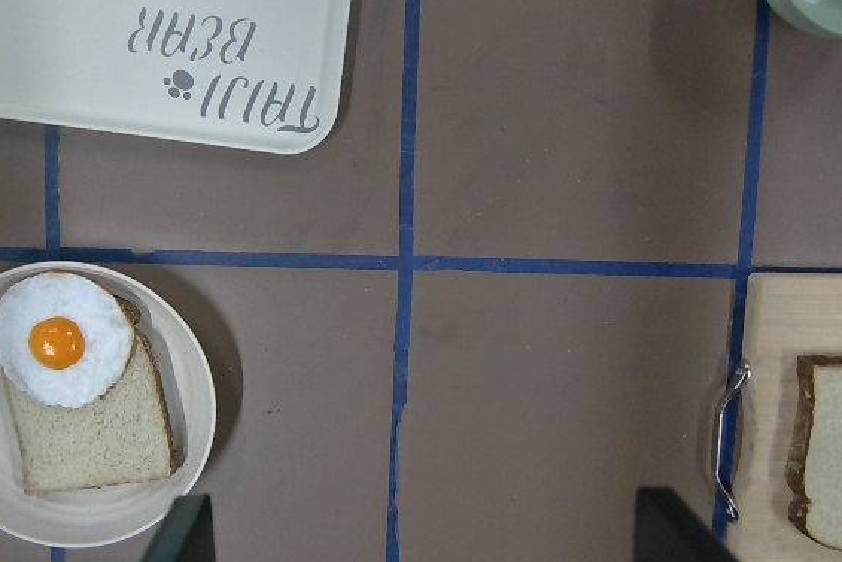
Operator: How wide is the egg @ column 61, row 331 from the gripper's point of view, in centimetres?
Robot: 9.4 cm.
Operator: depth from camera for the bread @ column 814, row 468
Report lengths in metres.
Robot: 0.472 m.
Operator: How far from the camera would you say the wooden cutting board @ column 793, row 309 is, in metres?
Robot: 0.476 m.
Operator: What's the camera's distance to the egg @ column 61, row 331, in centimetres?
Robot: 46.0 cm.
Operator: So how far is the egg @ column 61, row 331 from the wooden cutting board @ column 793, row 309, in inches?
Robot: 19.5 in.
